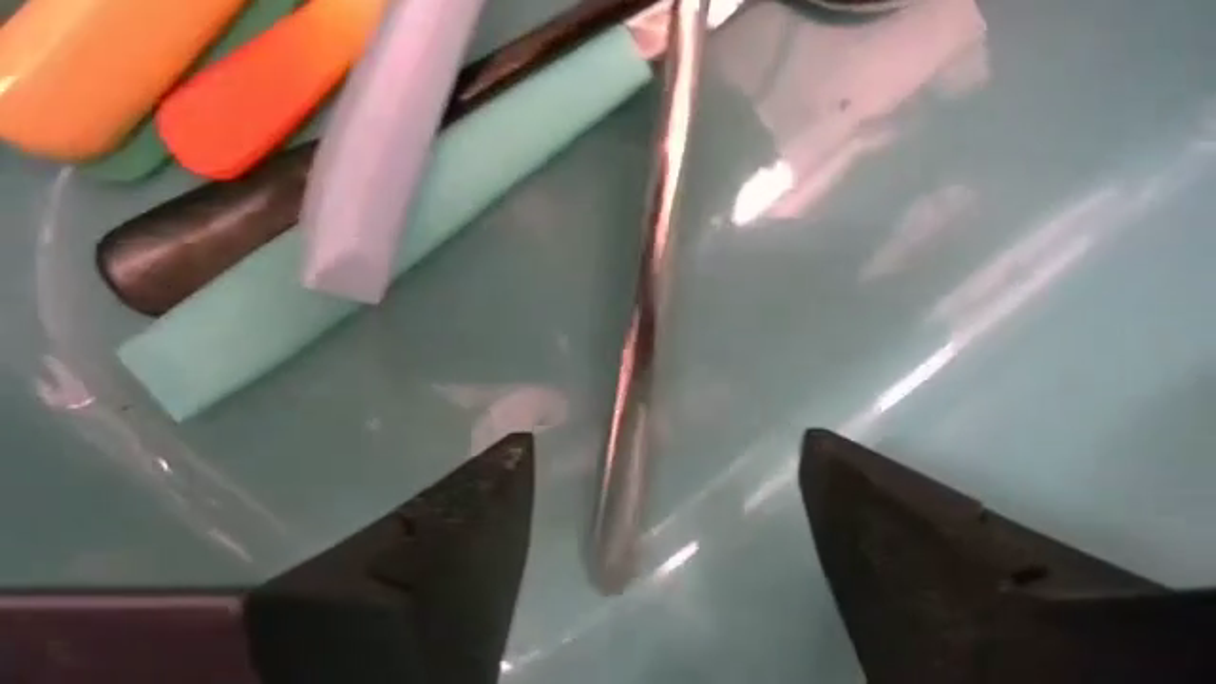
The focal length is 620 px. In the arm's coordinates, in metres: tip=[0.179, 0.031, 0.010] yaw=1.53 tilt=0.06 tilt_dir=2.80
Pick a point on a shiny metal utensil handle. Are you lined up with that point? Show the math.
Shiny metal utensil handle: pixel (646, 323)
Where the gripper would land: (657, 400)
Error right in the image ≈ -0.003 m
Error up in the image ≈ 0.017 m
Image right, in the arm's axes = (cos(yaw), sin(yaw)) = (cos(1.53), sin(1.53)) = (0.041, 0.999)
Image up, in the arm's axes = (-sin(yaw), cos(yaw)) = (-0.999, 0.041)
Move = error right × image right + error up × image up = -0.003 × (0.041, 0.999) + 0.017 × (-0.999, 0.041) = (-0.017, -0.002) m
Target = tip + move = (0.179, 0.031) + (-0.017, -0.002) = (0.162, 0.029) m
Length of the move = √((-0.017)² + (-0.002)²) = 0.017 m
Lined up (within 0.02 m)? 0.017 < 0.02, so yes
